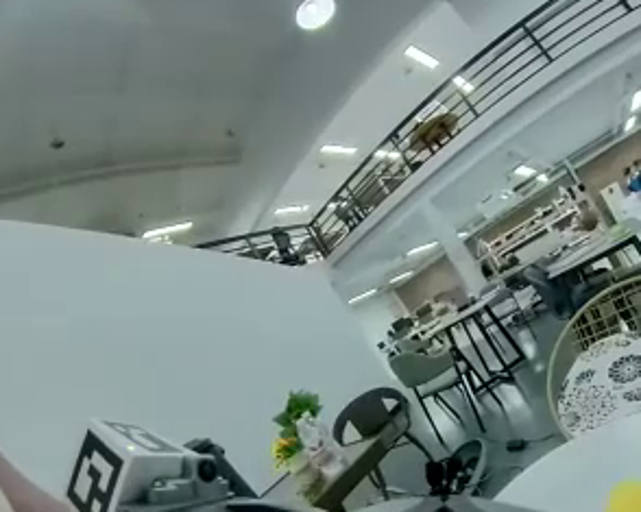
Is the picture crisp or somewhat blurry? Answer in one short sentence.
The picture is somewhat blurry, with little fine detail.
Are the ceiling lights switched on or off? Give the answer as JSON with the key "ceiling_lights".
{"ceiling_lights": "on"}
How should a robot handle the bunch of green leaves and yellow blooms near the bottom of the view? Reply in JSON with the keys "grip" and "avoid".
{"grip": "hold gently by the base or container", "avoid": "squeezing or crushing the leaves and blooms"}
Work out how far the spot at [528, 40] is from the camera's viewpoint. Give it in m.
3.78 meters
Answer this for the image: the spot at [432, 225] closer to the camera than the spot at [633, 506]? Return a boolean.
False
